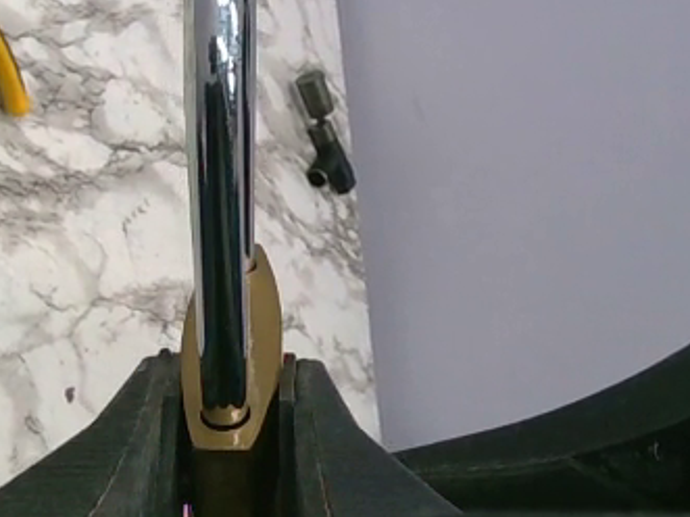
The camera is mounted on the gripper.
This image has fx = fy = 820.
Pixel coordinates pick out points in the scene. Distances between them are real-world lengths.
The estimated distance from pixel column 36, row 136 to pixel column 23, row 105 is 27 mm.
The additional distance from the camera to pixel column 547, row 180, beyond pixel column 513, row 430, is 671 mm.
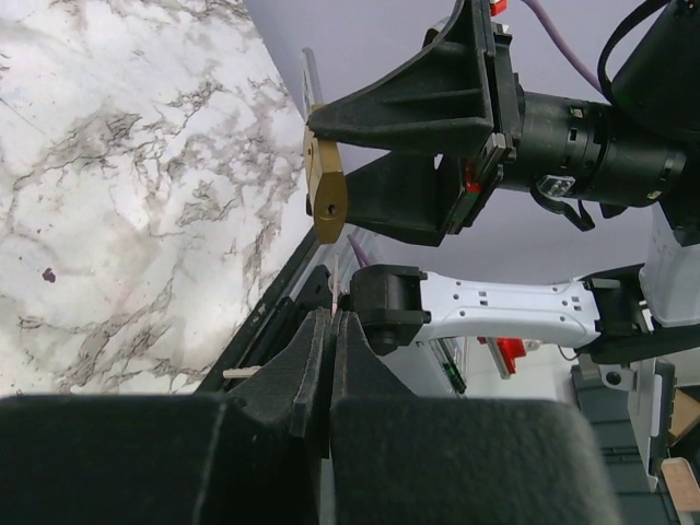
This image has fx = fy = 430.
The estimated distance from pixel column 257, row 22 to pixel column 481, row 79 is 526 mm.
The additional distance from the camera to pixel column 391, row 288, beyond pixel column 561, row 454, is 399 mm.
